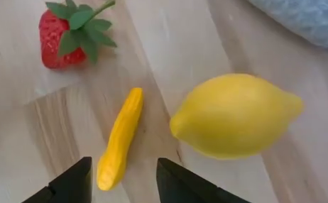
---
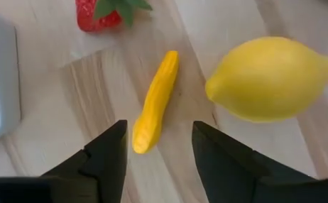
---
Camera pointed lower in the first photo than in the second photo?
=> No
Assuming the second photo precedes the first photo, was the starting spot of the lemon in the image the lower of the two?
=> No
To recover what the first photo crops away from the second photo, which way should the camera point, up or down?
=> Down
